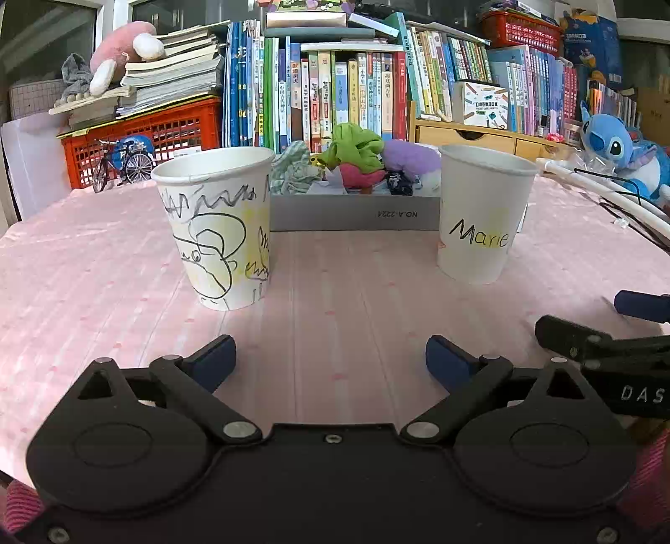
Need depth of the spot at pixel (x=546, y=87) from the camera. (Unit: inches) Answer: It's roughly 21.2 inches from the lens.
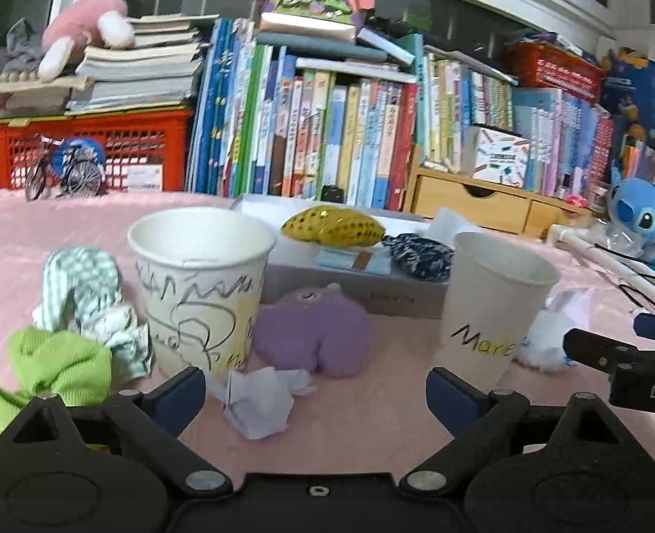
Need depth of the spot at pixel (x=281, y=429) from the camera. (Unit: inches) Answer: It's roughly 7.0 inches from the lens.
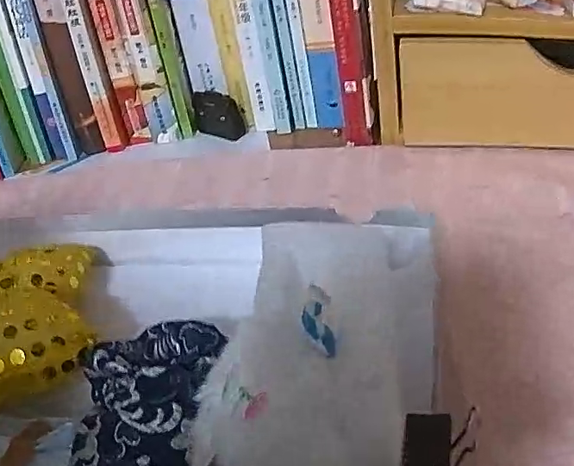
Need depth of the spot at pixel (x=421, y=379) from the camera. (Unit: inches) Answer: It's roughly 8.6 inches from the lens.
